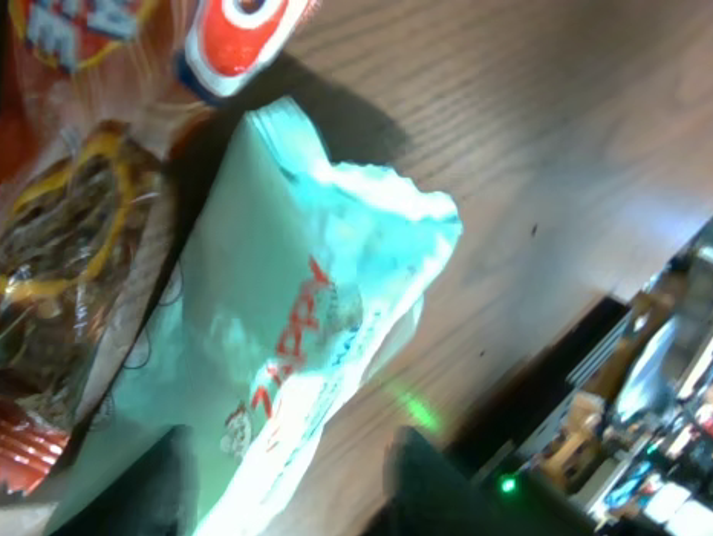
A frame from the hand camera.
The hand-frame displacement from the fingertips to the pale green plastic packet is 8 mm to the right, 36 mm up and 18 mm forward.
